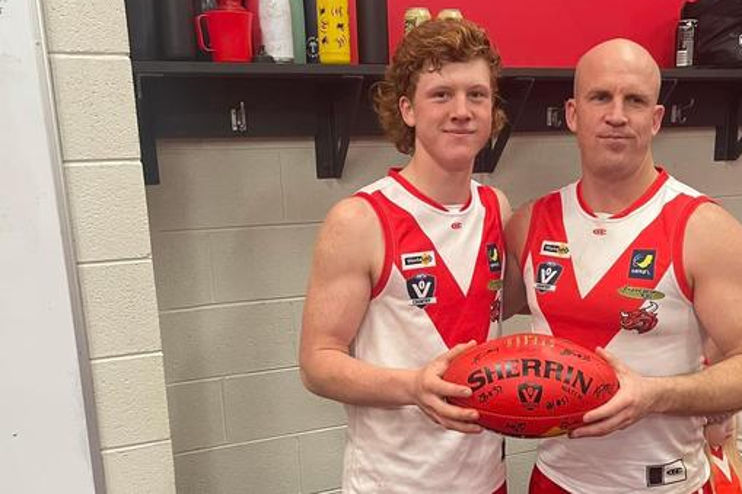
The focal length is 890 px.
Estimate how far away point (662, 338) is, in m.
1.508
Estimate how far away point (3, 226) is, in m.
1.485
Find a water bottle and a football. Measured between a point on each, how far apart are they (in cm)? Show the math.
Water bottle: pixel (296, 19), depth ≈ 191.5 cm
Football: pixel (532, 383), depth ≈ 134.4 cm
Difference across the image ≈ 83.2 cm
Depth difference = 191.5 - 134.4 = 57.1 cm
Straight-line distance = sqrt(difference across the image^2 + depth difference^2) = sqrt(83.2^2 + 57.1^2) = 100.9 cm
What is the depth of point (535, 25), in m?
2.302
